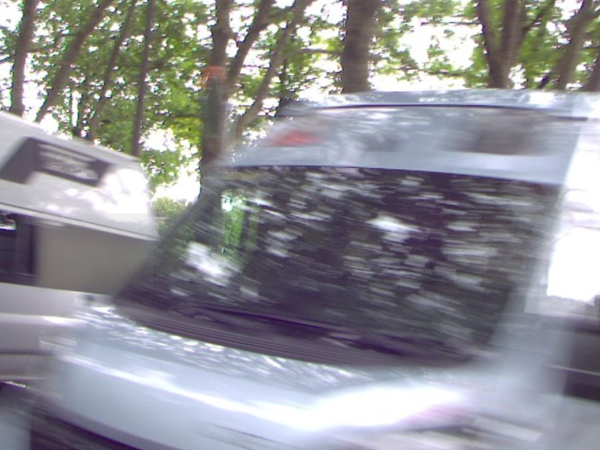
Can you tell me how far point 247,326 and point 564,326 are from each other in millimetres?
1073

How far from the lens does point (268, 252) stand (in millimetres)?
4178

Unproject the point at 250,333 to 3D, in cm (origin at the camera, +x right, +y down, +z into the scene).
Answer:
(-18, 37, 256)

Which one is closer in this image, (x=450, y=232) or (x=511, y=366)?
(x=511, y=366)

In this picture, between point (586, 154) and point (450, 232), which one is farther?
point (450, 232)

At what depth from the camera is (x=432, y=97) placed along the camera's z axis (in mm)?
3745

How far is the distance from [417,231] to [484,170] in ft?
10.4

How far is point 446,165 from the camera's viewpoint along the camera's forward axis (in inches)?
122

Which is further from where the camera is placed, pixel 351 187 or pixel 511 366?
pixel 351 187

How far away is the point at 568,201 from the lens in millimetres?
2775

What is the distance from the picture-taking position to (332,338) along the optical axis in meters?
2.45

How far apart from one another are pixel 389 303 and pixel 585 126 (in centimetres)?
130

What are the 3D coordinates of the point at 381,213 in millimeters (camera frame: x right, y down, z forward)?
(621, -77, 5515)

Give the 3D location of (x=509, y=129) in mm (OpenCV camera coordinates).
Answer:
(929, -406, 3288)

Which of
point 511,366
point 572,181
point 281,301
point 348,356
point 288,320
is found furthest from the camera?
point 572,181

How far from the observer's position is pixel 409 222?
5.93 metres

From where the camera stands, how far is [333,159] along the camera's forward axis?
11.0 ft

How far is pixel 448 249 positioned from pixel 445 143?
4026 mm

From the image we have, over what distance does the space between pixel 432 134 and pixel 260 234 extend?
1.25m

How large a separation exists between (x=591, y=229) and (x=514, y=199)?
31 cm

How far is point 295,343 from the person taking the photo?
2447 millimetres

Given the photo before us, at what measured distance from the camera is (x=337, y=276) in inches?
166

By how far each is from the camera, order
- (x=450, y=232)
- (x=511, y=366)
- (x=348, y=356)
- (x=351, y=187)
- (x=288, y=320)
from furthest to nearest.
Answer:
(x=450, y=232) > (x=351, y=187) > (x=288, y=320) > (x=348, y=356) > (x=511, y=366)
